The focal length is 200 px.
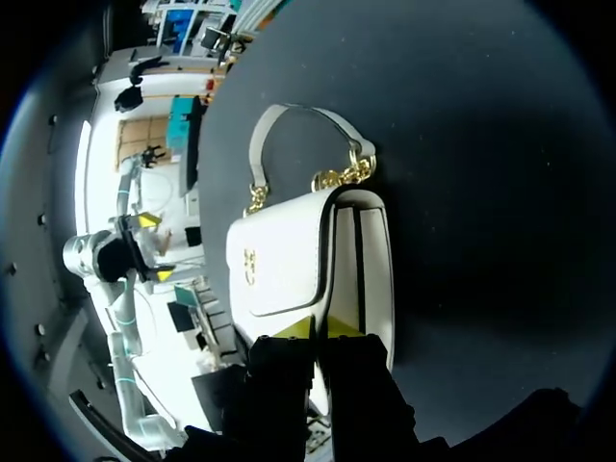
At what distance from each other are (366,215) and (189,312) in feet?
11.240

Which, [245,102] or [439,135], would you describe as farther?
[245,102]

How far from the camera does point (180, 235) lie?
2432 mm

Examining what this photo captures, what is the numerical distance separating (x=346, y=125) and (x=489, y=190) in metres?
0.106

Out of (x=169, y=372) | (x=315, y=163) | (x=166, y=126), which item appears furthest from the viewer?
(x=169, y=372)

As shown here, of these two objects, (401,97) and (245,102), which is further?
(245,102)

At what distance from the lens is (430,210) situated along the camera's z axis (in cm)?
10.6

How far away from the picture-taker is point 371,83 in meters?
0.115

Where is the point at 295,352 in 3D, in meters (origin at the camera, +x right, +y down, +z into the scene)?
(-0.009, 0.044, 0.071)

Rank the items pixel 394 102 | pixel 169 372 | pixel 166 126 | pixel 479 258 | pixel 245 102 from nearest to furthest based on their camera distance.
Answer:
1. pixel 479 258
2. pixel 394 102
3. pixel 245 102
4. pixel 166 126
5. pixel 169 372

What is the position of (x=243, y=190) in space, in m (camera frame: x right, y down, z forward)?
(-0.120, -0.079, 0.307)

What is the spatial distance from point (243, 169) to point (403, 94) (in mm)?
271

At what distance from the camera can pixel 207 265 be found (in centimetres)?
69.3

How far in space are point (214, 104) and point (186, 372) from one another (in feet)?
14.239

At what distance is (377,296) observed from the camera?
12.2 centimetres

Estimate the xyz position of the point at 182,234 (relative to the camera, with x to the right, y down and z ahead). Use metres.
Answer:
(-1.949, -0.070, 2.454)

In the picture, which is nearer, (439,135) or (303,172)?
(439,135)

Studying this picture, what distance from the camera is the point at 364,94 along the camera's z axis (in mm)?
122

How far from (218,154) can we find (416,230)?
466 mm

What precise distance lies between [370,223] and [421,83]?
10.1 centimetres

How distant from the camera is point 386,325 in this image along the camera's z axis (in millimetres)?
122

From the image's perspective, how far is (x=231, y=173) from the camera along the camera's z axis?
350 mm

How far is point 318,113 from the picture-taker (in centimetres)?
15.0
